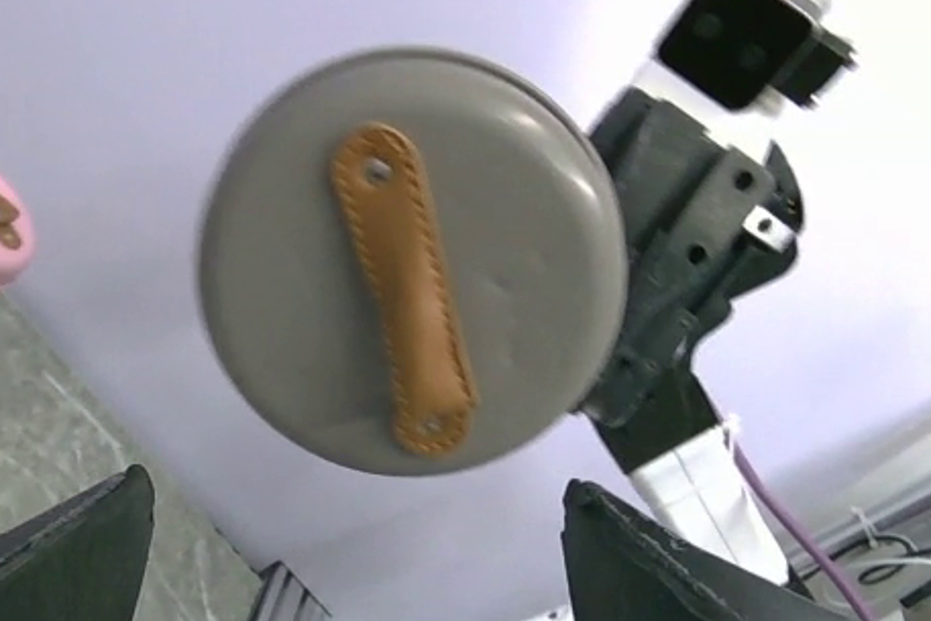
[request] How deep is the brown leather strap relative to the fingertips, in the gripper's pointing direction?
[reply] 5.9 cm.
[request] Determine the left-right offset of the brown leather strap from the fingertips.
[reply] Right by 0.9 cm.
